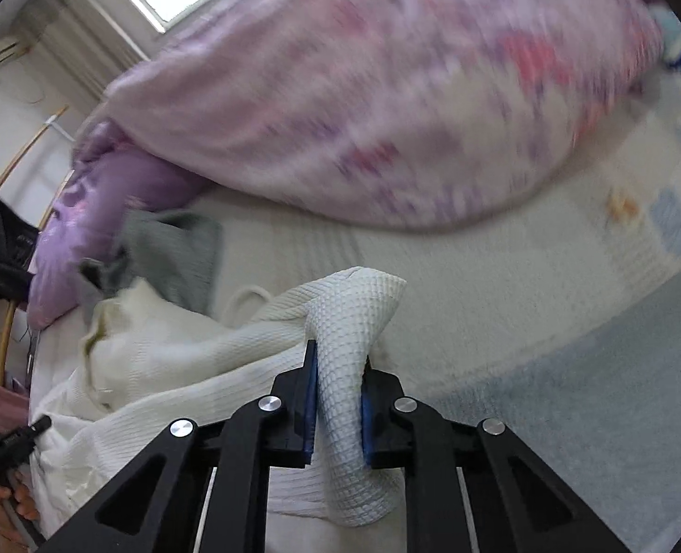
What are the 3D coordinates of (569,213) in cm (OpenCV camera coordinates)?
(19.1, -5.2, 17.7)

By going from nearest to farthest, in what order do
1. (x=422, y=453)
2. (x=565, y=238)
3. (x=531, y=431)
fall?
1. (x=422, y=453)
2. (x=531, y=431)
3. (x=565, y=238)

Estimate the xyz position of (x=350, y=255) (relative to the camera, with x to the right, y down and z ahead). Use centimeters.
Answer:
(0.9, -1.7, 23.6)

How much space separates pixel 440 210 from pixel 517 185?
69 mm

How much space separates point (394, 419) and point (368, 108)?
227 mm

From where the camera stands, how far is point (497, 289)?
180 millimetres

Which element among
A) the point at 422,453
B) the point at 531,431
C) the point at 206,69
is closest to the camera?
the point at 422,453

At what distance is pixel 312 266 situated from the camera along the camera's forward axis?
247 millimetres

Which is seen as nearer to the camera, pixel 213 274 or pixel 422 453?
pixel 422 453

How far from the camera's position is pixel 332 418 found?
0.292 ft

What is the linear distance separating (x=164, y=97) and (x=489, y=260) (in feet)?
1.347

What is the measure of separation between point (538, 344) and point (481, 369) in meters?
0.044

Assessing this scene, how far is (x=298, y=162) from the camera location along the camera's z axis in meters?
0.246

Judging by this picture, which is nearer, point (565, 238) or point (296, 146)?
point (565, 238)

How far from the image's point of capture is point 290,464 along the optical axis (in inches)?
2.59

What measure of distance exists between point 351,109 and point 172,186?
0.255m

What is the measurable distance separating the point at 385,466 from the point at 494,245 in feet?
0.598

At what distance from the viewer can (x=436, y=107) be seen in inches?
7.13

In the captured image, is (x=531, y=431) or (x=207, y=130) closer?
(x=531, y=431)

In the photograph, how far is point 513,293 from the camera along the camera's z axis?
0.174 meters

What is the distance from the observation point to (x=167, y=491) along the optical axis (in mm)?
41

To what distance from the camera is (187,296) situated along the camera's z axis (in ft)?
0.880

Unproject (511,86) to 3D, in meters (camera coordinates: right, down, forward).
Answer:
(0.133, -0.145, 0.154)
